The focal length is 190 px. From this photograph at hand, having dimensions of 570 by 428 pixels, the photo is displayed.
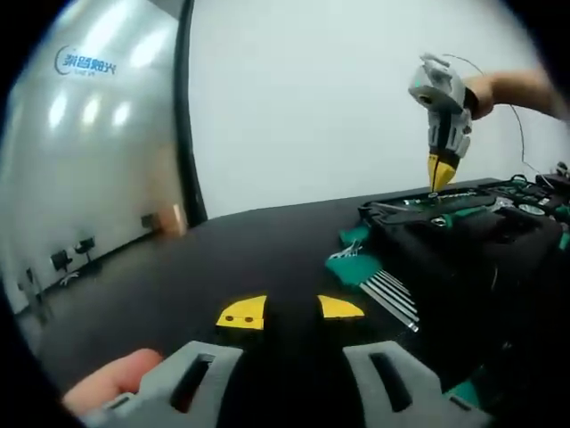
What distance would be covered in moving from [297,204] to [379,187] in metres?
0.27

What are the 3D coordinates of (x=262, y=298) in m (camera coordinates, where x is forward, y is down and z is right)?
(0.109, 0.052, -0.016)

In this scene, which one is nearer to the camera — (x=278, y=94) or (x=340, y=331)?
(x=340, y=331)

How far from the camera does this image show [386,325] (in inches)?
3.80

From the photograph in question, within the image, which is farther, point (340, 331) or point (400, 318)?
point (400, 318)

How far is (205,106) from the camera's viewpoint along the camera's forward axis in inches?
21.78

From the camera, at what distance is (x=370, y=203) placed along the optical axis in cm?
27.4

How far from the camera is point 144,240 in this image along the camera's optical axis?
1.401 ft

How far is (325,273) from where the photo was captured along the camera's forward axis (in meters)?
0.18

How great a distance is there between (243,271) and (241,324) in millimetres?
142

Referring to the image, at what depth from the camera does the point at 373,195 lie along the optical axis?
0.51 metres

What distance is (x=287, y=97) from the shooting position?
20.34 inches

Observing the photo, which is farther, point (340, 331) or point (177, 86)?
point (177, 86)

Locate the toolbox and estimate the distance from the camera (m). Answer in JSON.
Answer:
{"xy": [445, 246], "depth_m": 0.114}

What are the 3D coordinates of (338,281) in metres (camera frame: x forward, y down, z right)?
(0.159, 0.061, 0.045)

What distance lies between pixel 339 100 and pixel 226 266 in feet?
1.81

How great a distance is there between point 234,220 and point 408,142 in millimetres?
594

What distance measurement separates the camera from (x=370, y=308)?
0.12m
